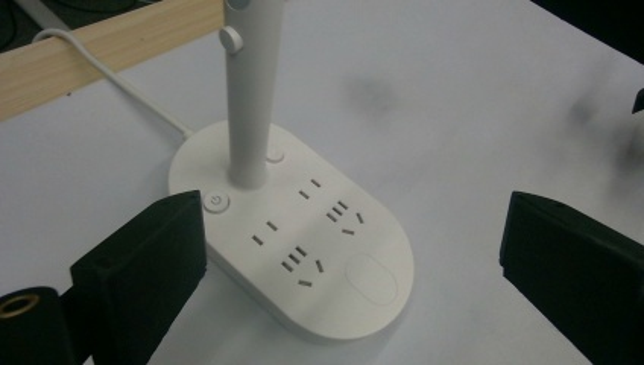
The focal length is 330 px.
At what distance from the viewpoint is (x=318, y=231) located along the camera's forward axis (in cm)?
21.1

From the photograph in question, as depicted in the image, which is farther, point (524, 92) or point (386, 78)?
point (524, 92)

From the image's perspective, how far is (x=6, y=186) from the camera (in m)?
0.217

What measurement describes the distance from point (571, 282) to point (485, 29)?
451 mm

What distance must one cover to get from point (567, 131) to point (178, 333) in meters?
0.419

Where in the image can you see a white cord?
[131, 92]

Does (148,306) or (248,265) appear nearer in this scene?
(148,306)

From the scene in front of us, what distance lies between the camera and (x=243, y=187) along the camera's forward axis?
0.214 m

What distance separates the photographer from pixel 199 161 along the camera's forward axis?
0.721 ft

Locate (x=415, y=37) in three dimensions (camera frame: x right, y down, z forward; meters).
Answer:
(0.111, -0.173, 0.391)

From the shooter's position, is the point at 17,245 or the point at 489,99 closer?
the point at 17,245

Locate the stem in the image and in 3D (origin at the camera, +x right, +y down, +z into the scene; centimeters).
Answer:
(251,98), at (-3.2, -3.8, 14.9)

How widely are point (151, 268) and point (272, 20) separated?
3.78 inches

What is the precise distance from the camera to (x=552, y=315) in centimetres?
7.7

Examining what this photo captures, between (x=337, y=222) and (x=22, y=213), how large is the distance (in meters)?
0.204

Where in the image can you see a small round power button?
(216, 201)

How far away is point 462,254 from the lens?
0.260m

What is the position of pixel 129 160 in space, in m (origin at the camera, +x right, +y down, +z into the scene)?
(-0.142, -0.017, 0.243)

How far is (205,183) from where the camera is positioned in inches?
8.37

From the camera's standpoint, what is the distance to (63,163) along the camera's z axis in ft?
0.759
